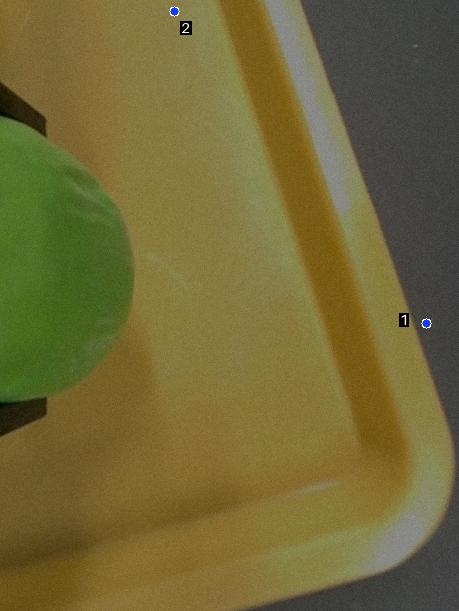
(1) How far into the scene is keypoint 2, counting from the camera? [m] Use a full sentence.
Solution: The photo places keypoint 2 at a depth of 0.216 meters.
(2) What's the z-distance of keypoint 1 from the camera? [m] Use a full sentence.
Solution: The photo places keypoint 1 at a depth of 0.202 meters.
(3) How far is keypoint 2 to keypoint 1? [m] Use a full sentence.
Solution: From keypoint 2 to keypoint 1 it is 0.161 meters.
